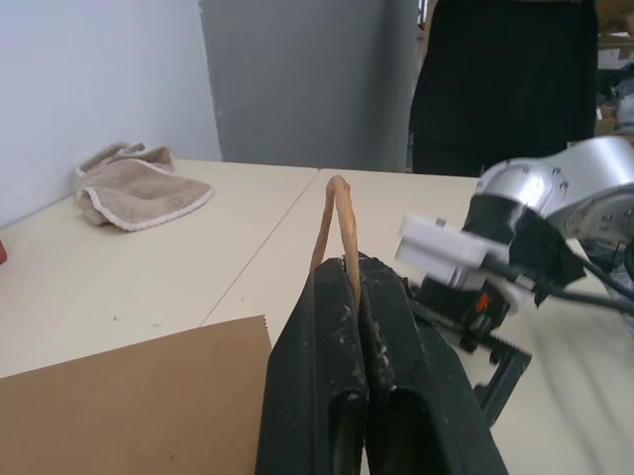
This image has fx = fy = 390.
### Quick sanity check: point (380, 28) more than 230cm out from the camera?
no

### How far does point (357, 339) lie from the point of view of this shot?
Its depth is about 6.0cm.

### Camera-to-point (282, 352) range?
I'd estimate 6.4cm.

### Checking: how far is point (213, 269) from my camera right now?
About 44.4cm.

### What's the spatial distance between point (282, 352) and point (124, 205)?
I get 55.8cm.

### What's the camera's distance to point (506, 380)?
22.5cm from the camera.

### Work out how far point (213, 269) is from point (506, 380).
The distance is about 32.0cm.

